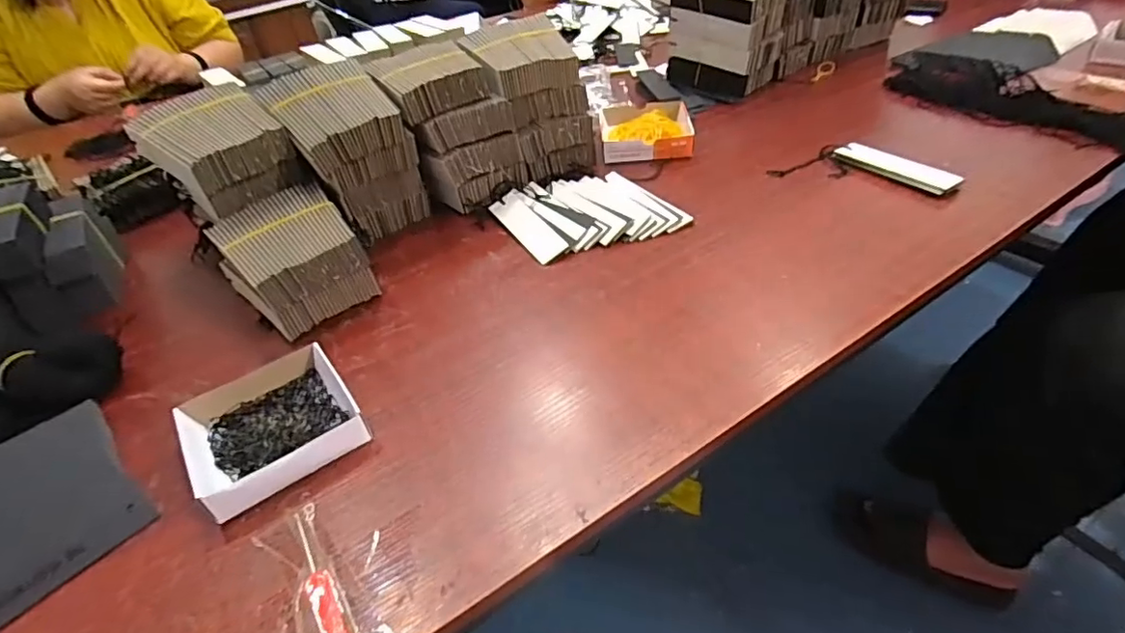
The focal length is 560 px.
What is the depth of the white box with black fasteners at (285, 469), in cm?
39.4
